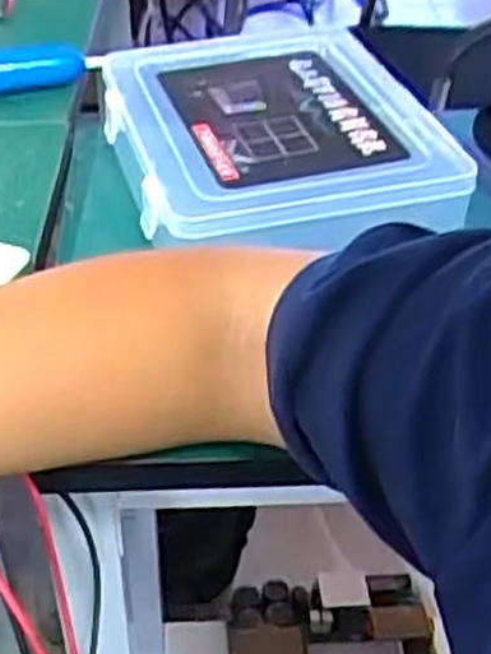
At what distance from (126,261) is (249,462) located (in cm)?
10.9

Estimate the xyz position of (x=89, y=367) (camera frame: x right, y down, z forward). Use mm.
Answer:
(-63, 16, 386)

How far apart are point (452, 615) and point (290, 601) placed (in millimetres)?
738

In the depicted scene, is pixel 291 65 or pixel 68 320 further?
pixel 291 65

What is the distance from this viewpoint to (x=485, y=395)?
321 mm

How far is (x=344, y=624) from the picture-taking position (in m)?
1.037

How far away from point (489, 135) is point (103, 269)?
324 mm

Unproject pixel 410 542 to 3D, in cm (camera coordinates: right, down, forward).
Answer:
(6.0, 7.8, 34.9)

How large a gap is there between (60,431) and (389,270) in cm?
14.8

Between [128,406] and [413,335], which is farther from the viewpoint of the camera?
[128,406]

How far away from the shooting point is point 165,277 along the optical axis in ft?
1.337

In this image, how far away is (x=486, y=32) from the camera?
4.314 feet

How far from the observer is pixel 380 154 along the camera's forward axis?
554 millimetres

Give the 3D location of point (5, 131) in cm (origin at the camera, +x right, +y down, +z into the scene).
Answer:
(-16.8, -13.6, 68.6)

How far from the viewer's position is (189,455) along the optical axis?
1.468 feet

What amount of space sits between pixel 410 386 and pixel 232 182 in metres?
0.224

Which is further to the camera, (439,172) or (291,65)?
(291,65)

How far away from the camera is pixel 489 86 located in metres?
1.323

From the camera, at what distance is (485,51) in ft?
4.314

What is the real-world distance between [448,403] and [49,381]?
155 mm

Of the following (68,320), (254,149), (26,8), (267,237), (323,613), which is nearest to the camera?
(68,320)

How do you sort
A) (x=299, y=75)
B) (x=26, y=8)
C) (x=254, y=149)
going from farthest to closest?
(x=26, y=8), (x=299, y=75), (x=254, y=149)

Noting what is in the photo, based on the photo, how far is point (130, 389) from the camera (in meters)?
0.398
